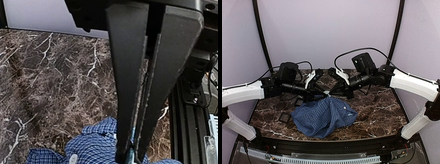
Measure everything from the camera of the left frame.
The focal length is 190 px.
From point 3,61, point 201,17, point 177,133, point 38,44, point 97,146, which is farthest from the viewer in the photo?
point 38,44

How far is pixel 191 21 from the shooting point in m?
0.079

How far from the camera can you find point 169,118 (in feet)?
1.462

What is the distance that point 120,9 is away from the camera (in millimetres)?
85

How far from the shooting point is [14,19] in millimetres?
753

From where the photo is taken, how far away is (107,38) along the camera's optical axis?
74.6 cm

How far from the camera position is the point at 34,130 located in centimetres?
39.3

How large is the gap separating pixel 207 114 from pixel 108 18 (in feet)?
1.536

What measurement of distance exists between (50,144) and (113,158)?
0.255 m

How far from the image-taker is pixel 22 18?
742 mm

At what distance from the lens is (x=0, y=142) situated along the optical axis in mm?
358

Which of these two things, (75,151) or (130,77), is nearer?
(130,77)

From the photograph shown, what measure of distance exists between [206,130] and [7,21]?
87.5 centimetres

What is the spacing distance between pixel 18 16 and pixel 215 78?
2.641ft

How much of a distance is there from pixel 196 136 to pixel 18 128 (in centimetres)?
41.6

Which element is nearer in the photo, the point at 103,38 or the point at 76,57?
the point at 76,57

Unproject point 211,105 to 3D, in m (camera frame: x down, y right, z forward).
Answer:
(0.063, 0.288, 0.486)

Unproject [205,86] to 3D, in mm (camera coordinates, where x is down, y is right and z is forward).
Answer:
(10, 294, 533)

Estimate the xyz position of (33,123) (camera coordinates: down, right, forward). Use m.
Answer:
(0.092, -0.171, 0.405)

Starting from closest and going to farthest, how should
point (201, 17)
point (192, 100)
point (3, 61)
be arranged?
point (201, 17), point (192, 100), point (3, 61)

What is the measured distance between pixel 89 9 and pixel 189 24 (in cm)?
5.2

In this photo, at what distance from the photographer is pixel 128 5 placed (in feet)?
0.276

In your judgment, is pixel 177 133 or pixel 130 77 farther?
pixel 177 133
